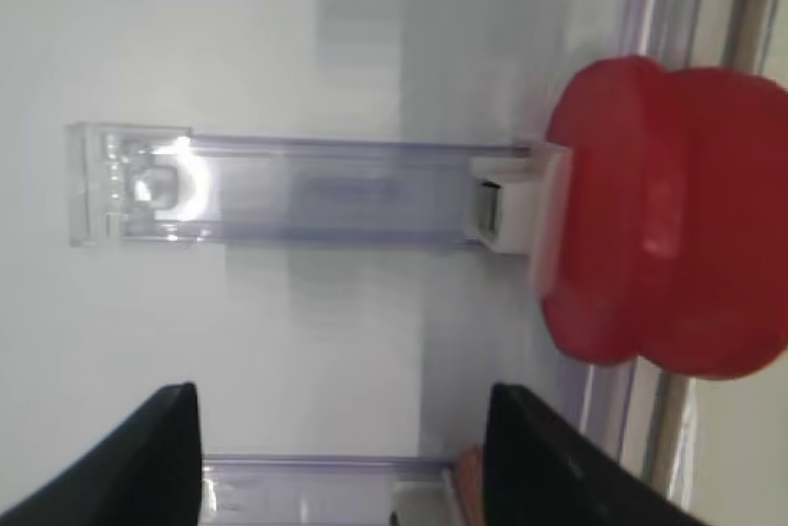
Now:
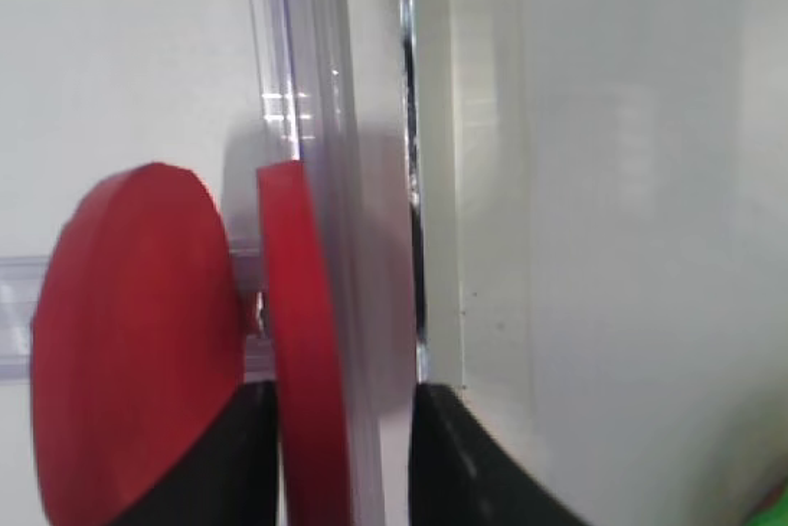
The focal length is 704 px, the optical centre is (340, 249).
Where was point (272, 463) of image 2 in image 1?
on the gripper
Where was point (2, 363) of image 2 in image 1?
[330, 229]
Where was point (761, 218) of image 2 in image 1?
out of view
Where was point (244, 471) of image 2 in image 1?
on the gripper
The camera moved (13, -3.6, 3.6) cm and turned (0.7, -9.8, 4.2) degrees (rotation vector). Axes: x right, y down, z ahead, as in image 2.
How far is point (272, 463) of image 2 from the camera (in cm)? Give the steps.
Same point in image 1: it moves with the camera, so can't triangulate
Estimated depth ≈ 10.7 cm
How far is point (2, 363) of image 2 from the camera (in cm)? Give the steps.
Same point in image 1: (330, 229)
Lens distortion: small
With the camera's turn undone = (330, 229) rotated by (-0.7, 9.8, -4.2) degrees = (450, 234)
Shift in x = 450 - 2 = 448 px
Pixels from centre = 450 - 340 = 110 px
Depth = (focal length * move right - pixels from centre * move ahead) / shift = (704 * 13 - 110 * 3.6) / 448 = (9152 - 396) / 448 = 8756 / 448 = 19.5 cm
